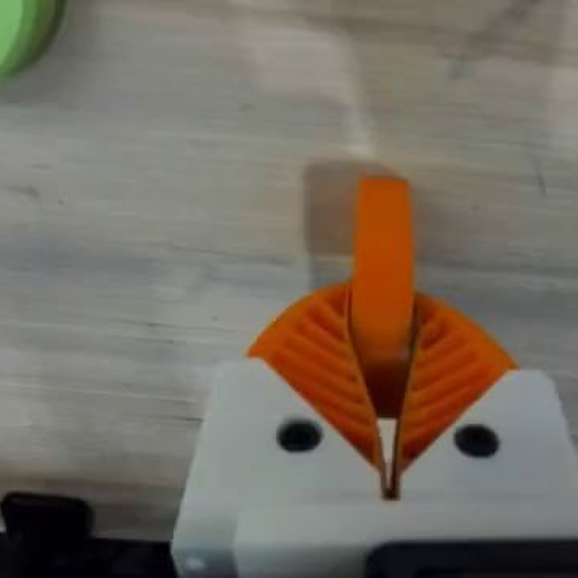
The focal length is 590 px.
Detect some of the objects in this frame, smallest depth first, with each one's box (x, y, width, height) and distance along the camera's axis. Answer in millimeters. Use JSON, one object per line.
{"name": "black plastic part", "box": [453, 424, 46, 34], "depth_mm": 112}
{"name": "black plastic part", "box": [278, 419, 45, 34], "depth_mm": 115}
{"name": "black plastic part", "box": [0, 493, 93, 85], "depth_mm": 333}

